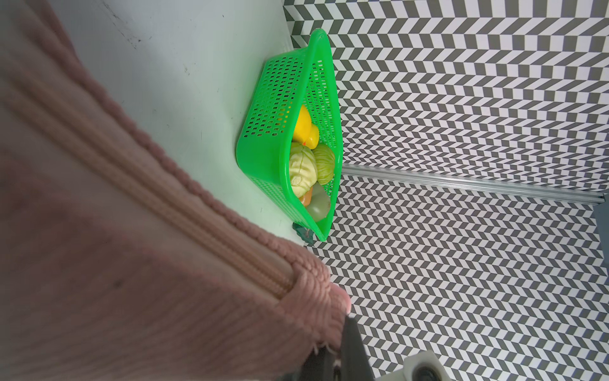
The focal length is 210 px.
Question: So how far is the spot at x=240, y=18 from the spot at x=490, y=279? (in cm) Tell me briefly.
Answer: It comes to 88.4 cm.

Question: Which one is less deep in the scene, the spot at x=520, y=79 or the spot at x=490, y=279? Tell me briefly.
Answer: Going with the spot at x=520, y=79.

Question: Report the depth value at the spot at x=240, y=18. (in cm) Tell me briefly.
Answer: 28.4 cm, roughly.

